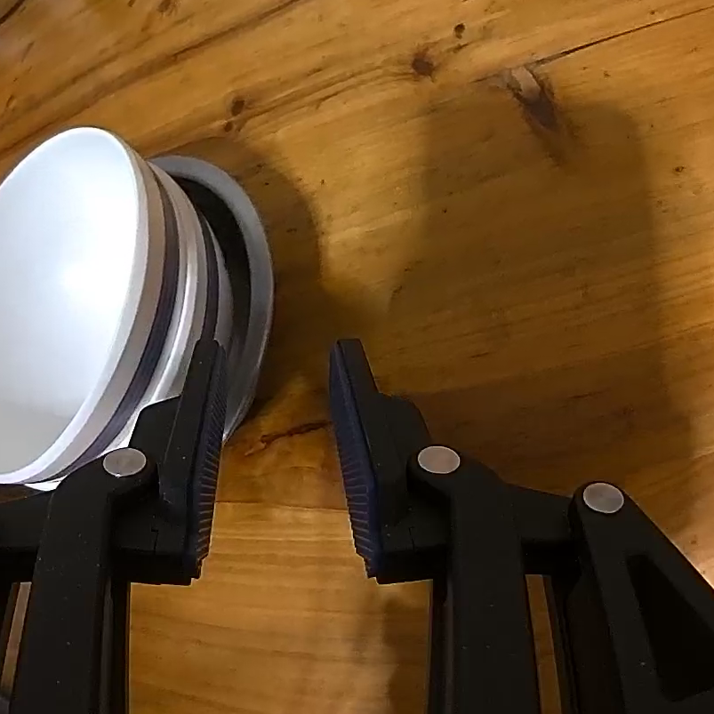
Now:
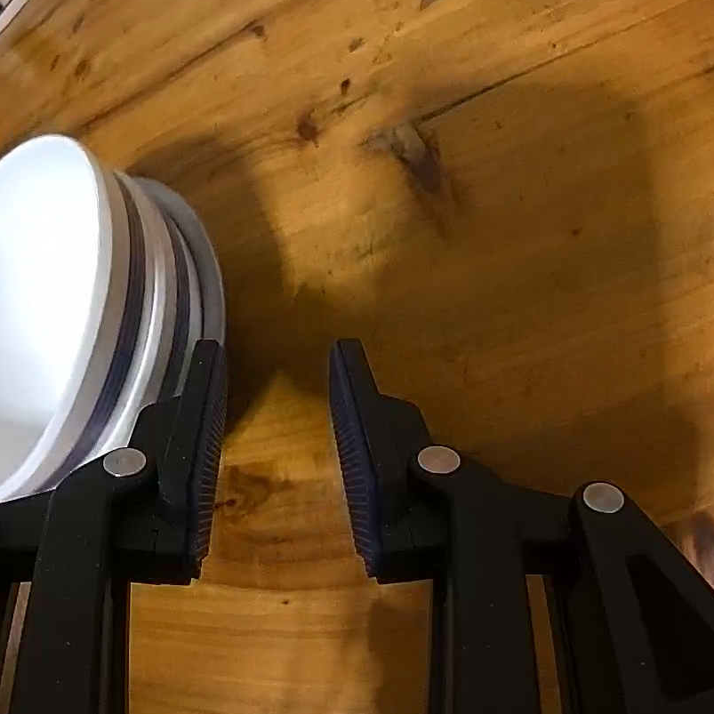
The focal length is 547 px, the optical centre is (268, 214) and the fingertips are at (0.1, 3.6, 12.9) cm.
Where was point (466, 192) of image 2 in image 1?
[580, 129]
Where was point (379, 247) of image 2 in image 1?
[499, 172]
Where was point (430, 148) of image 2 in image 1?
[545, 89]
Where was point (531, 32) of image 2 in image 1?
[631, 0]
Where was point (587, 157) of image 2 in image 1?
[685, 109]
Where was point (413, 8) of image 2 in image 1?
out of view
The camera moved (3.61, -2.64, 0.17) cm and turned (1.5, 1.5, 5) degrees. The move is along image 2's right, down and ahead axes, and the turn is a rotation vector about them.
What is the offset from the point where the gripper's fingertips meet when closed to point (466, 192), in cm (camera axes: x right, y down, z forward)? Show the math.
Match in image 1: (580, 129)
Lens distortion: too large to triangulate
Estimated depth ≈ 16.3 cm
Right of the camera ≈ 6.2 cm
Down from the camera ≈ -0.7 cm
Offset = (right, down, depth) - fingertips = (6.2, -0.7, 16.3) - (0.1, 3.6, 12.9) = (6.1, -4.3, 3.4) cm
Between the fingers? no
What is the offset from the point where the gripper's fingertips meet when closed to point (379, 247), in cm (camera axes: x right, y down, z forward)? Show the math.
Match in image 1: (499, 172)
Lens distortion: too large to triangulate
Estimated depth ≈ 17.2 cm
Right of the camera = (x - centre x) * depth / focal length = (379 - 268) * 17.2 / 547 = 3.5 cm
Down from the camera = (y - centre y) * depth / focal length = (247 - 214) * 17.2 / 547 = 1.0 cm
Offset = (right, down, depth) - fingertips = (3.5, 1.0, 17.2) - (0.1, 3.6, 12.9) = (3.4, -2.6, 4.3) cm
Between the fingers? no
